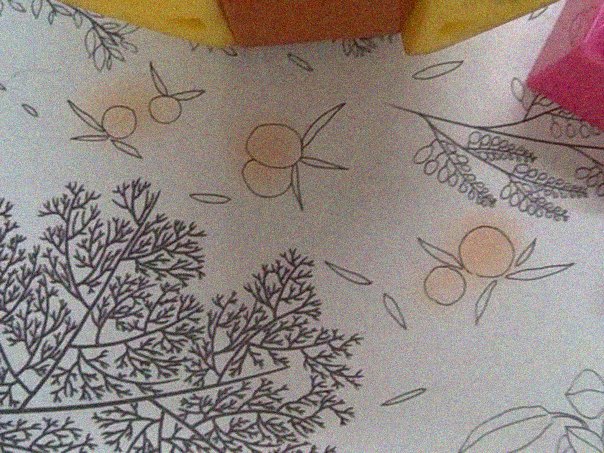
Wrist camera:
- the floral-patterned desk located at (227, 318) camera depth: 9.4 centimeters
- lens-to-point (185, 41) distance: 9.5 centimeters
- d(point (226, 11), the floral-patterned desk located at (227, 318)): 5.6 centimeters
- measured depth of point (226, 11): 7.8 centimeters
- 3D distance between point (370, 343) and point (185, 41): 7.0 centimeters
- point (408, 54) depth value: 9.2 centimeters
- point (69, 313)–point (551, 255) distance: 9.6 centimeters
